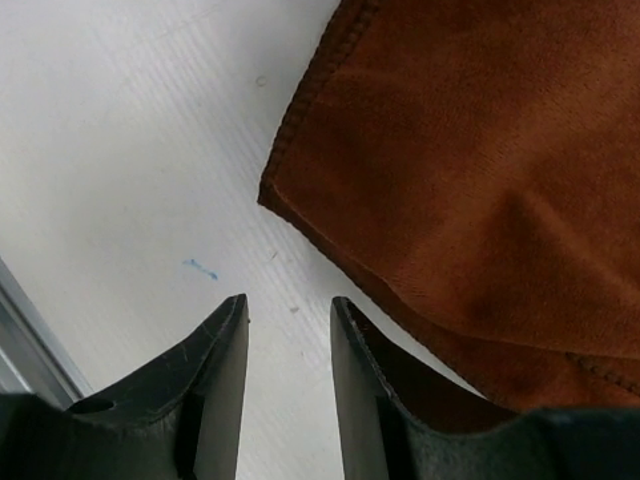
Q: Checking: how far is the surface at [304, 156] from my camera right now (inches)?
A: 7.4
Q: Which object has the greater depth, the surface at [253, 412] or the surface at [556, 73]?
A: surface at [253, 412]
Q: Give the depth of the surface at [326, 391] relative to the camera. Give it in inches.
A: 8.7
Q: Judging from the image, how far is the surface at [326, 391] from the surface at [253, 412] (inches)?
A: 1.4
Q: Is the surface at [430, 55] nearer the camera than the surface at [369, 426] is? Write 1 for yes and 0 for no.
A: 0
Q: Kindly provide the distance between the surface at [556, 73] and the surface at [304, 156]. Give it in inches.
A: 3.5
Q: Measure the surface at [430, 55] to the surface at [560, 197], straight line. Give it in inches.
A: 2.6
